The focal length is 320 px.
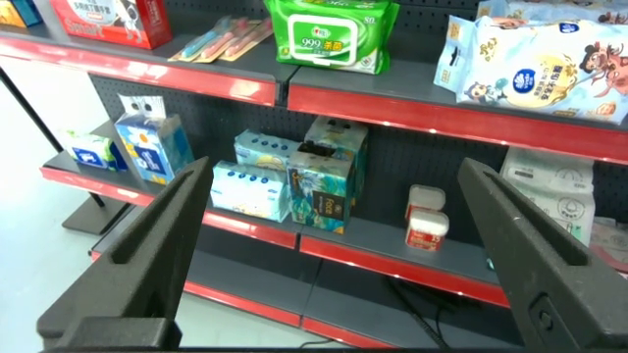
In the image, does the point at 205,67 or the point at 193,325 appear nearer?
the point at 205,67

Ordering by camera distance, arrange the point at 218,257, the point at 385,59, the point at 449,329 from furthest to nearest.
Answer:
the point at 218,257 > the point at 449,329 > the point at 385,59

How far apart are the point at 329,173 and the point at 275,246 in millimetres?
555

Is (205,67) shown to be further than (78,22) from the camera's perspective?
No

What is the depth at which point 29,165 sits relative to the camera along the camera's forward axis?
1548 mm

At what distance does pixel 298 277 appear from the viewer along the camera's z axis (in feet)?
3.449

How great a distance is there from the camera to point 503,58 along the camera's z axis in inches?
16.09

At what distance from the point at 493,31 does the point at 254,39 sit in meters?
0.420

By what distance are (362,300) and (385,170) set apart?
0.423m

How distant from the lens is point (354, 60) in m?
0.519

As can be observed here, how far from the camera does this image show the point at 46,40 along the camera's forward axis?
0.629 meters

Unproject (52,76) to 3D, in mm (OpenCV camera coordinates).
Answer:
(-1442, -580, 1745)

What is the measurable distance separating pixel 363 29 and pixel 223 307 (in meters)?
0.952

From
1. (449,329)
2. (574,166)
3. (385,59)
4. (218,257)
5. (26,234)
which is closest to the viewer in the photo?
(385,59)

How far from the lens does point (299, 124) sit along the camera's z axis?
90.0 centimetres

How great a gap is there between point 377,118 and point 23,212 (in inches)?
63.03

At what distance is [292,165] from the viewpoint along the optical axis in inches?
26.62

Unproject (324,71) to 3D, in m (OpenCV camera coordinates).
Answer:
(0.015, -0.189, 0.545)

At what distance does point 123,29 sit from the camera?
1.974ft

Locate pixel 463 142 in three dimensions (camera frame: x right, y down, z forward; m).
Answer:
(0.364, -0.098, 0.789)

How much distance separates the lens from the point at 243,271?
3.485ft

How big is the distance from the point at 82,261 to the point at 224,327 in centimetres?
62.2

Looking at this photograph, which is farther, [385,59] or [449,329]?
[449,329]
